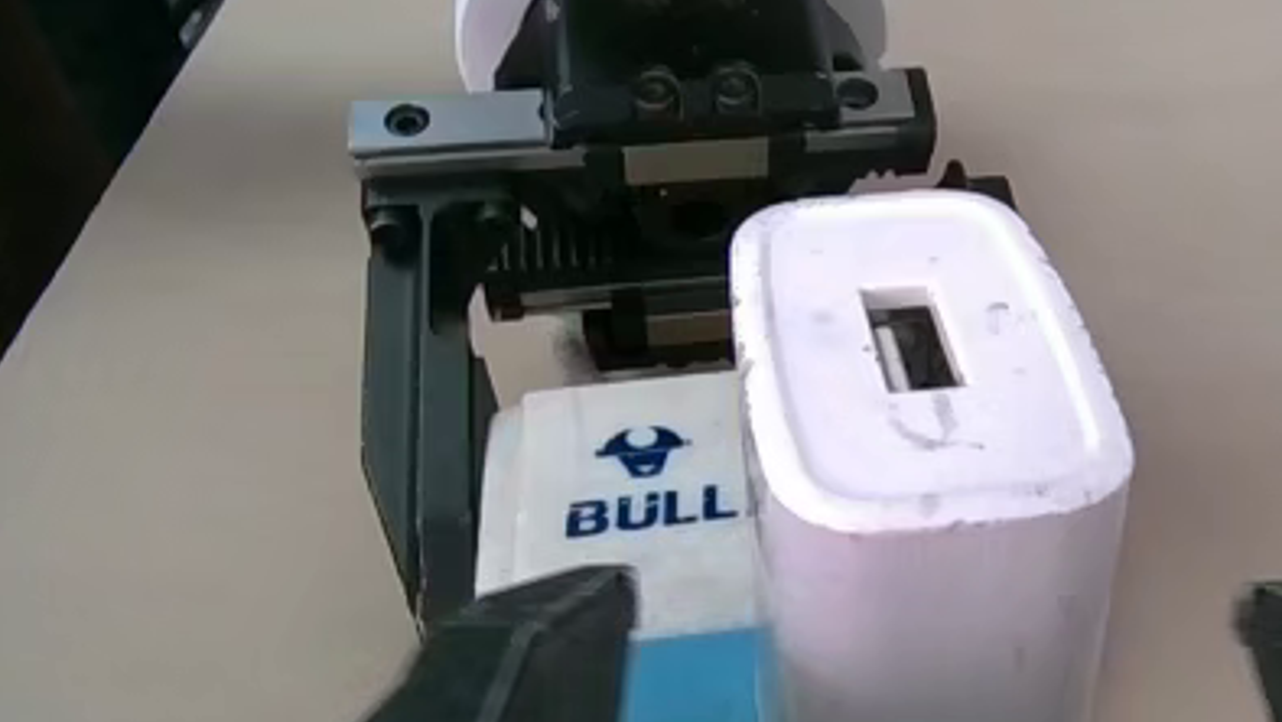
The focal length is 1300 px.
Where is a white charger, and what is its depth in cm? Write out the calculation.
Position in the image: (922, 593)
Edges: (761, 579), (1118, 553)
Apparent size = sqrt((1118 - 761)^2 + (579 - 553)^2) = 358 px
Real size: about 2.7 cm
Distance = focal length * real size / apparent size = 1300 * 2.7 / 358 = 9.8 cm
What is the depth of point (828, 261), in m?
0.113
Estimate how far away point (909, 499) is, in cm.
9.2
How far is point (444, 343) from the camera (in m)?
0.170
